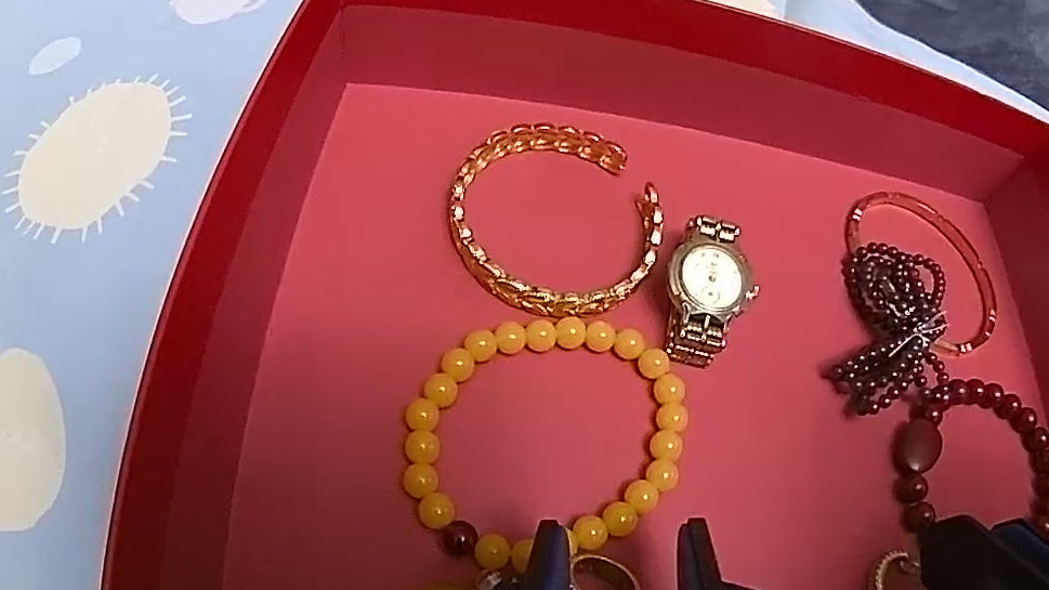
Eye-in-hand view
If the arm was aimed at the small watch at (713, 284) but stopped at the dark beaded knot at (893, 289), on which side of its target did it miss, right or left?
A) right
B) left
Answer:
A) right
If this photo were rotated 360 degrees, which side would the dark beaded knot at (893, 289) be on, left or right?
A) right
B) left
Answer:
A) right
